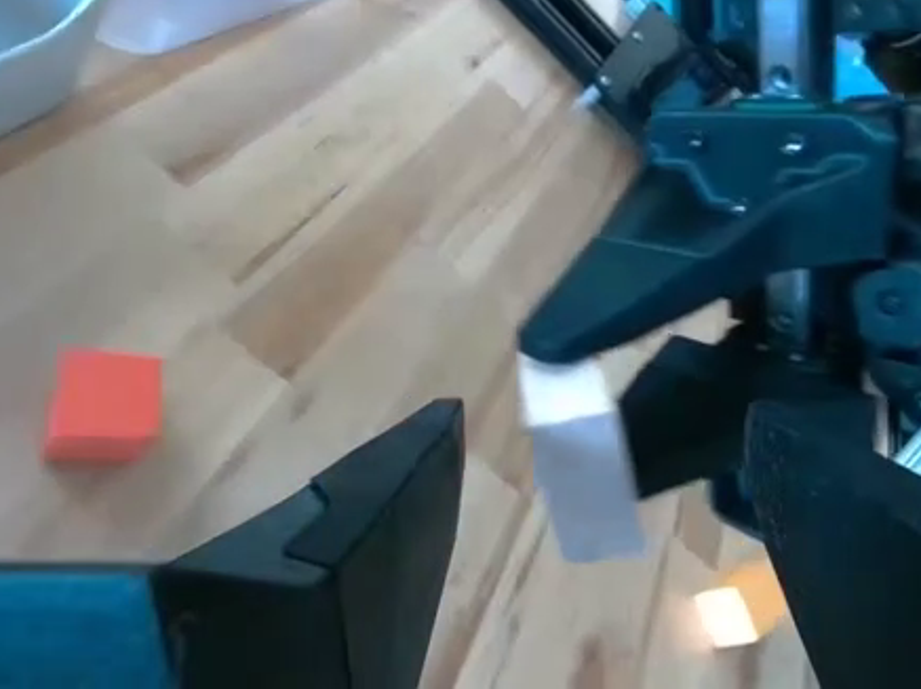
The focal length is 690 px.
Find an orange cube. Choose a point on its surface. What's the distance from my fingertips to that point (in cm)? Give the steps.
Where the fingertips would meet: pixel (618, 435), depth: about 11.0 cm
Orange cube: pixel (108, 397), depth: about 22.7 cm
Forward = object depth - fingertip depth = 22.7 - 11.0 = 11.7 cm
Right of the fingertips: about -16.0 cm
Down from the fingertips: about 0.8 cm
Total distance = sqrt(forward^2 + right^2 + down^2) = sqrt(11.7^2 + (-16.0)^2 + 0.8^2) = 19.8 cm
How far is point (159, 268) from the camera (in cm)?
28.8
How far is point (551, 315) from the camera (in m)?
0.136
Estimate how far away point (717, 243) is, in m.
0.135
